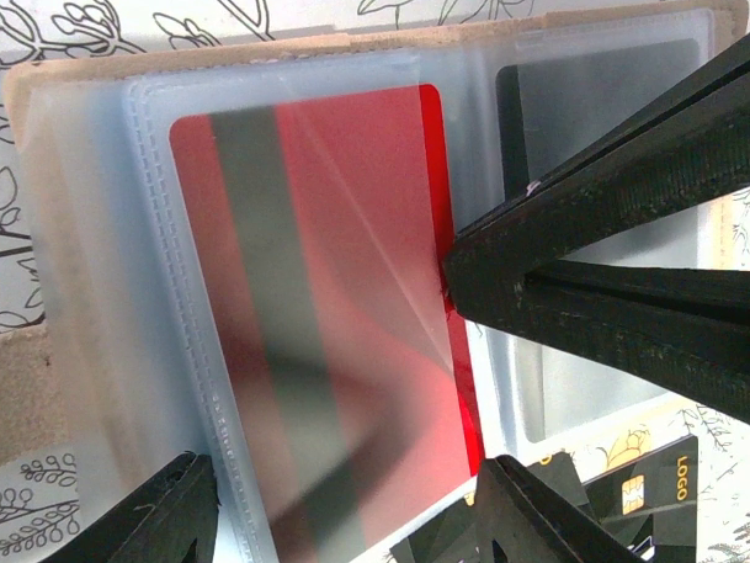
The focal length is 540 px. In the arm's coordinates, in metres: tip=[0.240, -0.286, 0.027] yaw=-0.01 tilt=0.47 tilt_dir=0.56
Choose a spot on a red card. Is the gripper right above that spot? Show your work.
Red card: pixel (331, 306)
Where the gripper would land: (328, 458)
Offset right in the image: about 0.001 m
Offset up in the image: about 0.030 m
Image right, in the arm's axes = (cos(yaw), sin(yaw)) = (cos(-0.01), sin(-0.01)) = (1.000, -0.010)
Image up, in the arm's axes = (-sin(yaw), cos(yaw)) = (0.010, 1.000)
Move = offset right * image right + offset up * image up = 0.001 * (1.000, -0.010) + 0.030 * (0.010, 1.000) = (0.001, 0.030) m
Target = tip + move = (0.240, -0.286) + (0.001, 0.030) = (0.241, -0.256) m
Distance to move = sqrt(0.001^2 + 0.030^2) = 0.030 m
Lined up (within 0.02 m)? 0.030 >= 0.02, so no
